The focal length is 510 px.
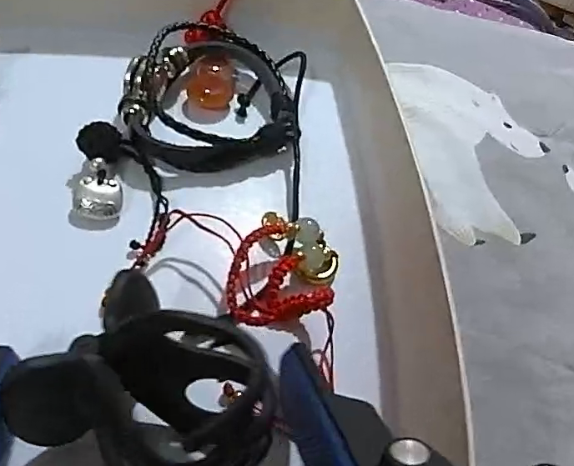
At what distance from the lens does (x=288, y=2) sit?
20.2 centimetres

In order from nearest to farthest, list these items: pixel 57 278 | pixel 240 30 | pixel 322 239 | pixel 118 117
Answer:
pixel 57 278
pixel 322 239
pixel 118 117
pixel 240 30

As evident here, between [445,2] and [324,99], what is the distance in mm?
838

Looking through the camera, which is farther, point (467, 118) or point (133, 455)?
point (467, 118)

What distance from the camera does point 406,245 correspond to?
0.469 feet

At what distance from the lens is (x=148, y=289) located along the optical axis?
0.380ft

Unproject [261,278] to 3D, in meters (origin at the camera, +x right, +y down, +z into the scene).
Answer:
(-0.007, 0.013, 0.147)

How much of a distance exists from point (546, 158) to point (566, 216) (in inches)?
1.28

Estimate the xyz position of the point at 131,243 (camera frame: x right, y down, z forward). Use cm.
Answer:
(-4.5, 0.3, 14.4)

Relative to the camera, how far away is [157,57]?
0.18 m

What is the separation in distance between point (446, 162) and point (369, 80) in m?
0.05

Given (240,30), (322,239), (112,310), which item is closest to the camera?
(112,310)

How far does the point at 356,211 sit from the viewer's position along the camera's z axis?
0.17 metres

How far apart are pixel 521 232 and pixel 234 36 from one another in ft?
0.45

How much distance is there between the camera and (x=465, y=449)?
99mm

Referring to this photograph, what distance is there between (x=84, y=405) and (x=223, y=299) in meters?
0.06

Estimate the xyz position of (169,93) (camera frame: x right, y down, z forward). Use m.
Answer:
(-0.043, -0.053, 0.187)

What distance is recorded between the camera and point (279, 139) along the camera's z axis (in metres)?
0.17

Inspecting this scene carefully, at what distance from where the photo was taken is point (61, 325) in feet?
0.41

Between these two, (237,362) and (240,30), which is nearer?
(237,362)

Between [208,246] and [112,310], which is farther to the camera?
[208,246]

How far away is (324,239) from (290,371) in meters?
0.06

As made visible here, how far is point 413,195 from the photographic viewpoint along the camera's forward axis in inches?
5.64
